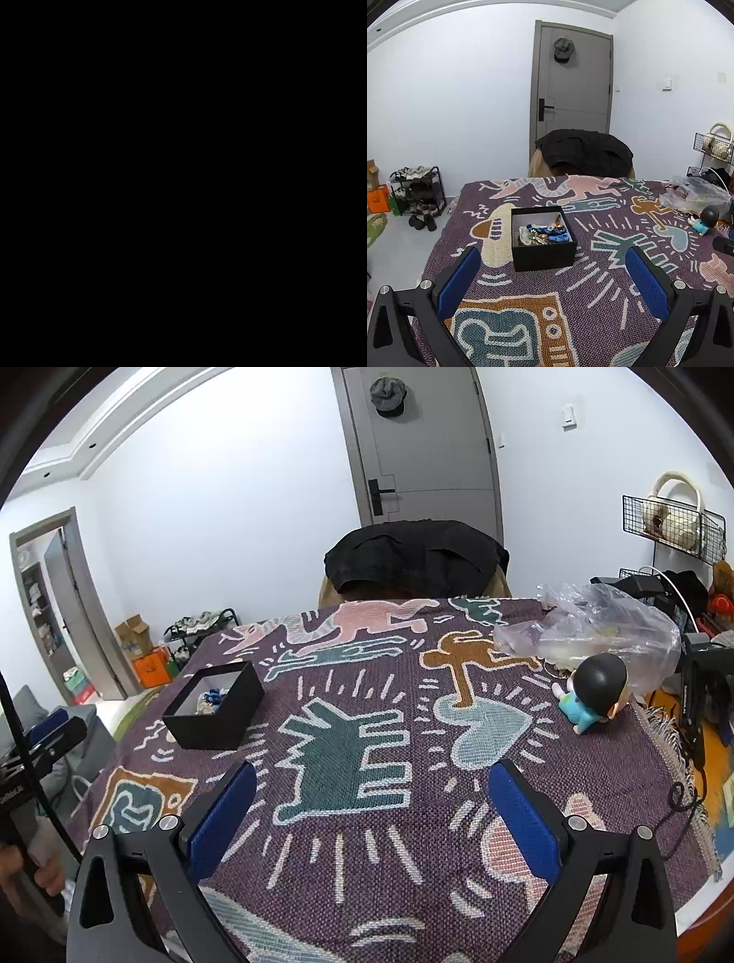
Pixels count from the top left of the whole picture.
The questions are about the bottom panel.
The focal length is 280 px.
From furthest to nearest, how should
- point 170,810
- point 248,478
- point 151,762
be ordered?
point 248,478, point 151,762, point 170,810

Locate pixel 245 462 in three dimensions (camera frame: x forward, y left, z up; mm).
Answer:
(1253, 800, 1403)

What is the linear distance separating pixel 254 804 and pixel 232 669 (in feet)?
0.70

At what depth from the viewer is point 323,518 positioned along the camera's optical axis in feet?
4.95

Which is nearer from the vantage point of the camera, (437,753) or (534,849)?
(534,849)

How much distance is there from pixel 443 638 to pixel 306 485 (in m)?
1.55

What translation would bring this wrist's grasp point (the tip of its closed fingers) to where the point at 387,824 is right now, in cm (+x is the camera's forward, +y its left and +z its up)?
(8.5, -1.2, -8.0)

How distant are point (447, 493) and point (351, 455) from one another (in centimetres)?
61.9

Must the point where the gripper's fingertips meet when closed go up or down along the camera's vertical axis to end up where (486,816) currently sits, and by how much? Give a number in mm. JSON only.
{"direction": "down", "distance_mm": 73}

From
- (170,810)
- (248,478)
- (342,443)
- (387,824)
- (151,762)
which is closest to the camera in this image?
(387,824)

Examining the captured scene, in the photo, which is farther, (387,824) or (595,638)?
(595,638)

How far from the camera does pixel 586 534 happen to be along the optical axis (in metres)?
0.70

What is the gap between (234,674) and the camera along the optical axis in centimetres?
38.3

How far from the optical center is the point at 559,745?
23.8 cm

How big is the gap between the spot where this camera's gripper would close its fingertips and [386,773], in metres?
0.14

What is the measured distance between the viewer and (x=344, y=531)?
1560 millimetres

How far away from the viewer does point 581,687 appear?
0.22 metres

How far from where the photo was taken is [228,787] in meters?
0.08

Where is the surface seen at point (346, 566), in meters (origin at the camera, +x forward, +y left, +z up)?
(0.697, 0.065, 0.303)

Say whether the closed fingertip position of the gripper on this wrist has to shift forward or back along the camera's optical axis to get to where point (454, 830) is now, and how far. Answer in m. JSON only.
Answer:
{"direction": "forward", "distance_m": 0.067}

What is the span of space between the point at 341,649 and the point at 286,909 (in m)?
0.40

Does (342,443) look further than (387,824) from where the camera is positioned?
Yes

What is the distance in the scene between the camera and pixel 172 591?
175.8 cm

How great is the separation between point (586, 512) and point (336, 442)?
1.38 meters

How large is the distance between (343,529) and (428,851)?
5.748ft

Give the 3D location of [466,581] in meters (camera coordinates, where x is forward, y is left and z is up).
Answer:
(0.634, -0.232, 0.247)

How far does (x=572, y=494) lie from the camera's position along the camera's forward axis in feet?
2.25
